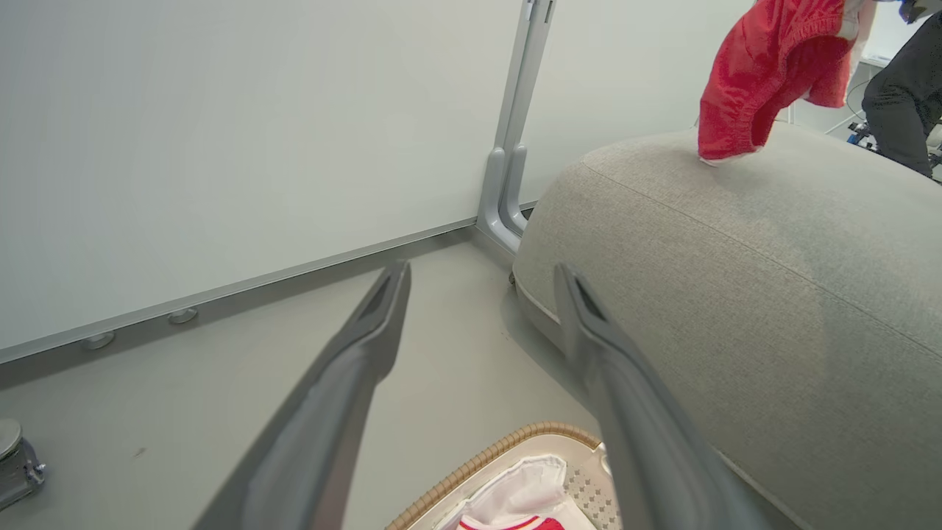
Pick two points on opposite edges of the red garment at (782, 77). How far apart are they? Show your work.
Actual span ≈ 12.8 cm
Endpoints: (716, 55), (844, 99)
Span in pixels = √((844 − 716)² + (99 − 55)²) = 135 px
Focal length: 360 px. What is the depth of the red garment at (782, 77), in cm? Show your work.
Depth = focal length × actual span / span in pixels = 360 × 12.8 / 135 = 34.1 cm
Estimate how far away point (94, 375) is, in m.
0.408
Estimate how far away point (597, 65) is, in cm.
73.5
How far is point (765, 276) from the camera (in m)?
0.326
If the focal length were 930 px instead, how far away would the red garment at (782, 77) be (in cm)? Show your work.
Depth = focal length × actual span / span in pixels = 930 × 12.8 / 135 = 88.2 cm
